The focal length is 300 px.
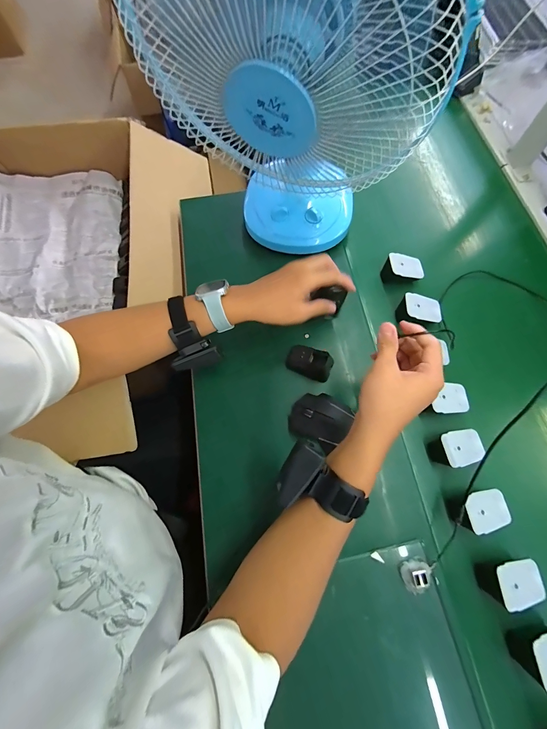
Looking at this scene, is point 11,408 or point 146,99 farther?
point 146,99

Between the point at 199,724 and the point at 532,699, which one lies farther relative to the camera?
the point at 532,699

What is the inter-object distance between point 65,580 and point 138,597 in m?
0.074

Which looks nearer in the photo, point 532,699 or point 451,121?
point 532,699

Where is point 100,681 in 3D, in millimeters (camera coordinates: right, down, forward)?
(-113, 207, 212)

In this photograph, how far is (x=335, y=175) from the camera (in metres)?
0.432

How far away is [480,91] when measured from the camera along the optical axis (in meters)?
0.642

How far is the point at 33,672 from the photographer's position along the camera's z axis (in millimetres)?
192

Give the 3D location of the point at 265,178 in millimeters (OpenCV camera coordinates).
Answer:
(-11, -302, 462)

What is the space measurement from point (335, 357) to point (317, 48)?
37.2 cm

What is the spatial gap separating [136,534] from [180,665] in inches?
6.93

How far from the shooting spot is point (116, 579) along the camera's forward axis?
322 mm

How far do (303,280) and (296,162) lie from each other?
0.639ft

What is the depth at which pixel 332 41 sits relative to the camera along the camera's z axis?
0.277 meters

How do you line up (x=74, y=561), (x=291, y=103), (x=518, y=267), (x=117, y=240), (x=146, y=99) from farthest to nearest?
(x=146, y=99), (x=117, y=240), (x=518, y=267), (x=74, y=561), (x=291, y=103)

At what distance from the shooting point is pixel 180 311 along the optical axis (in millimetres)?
394

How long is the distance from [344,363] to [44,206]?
0.798 metres

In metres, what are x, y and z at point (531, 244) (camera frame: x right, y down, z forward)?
(0.514, -0.240, 0.548)

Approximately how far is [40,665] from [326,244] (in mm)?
560

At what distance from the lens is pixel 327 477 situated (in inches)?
12.32

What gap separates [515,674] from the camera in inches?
13.90

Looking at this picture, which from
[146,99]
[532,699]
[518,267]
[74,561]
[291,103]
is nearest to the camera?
[291,103]

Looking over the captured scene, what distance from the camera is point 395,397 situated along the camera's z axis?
0.990ft
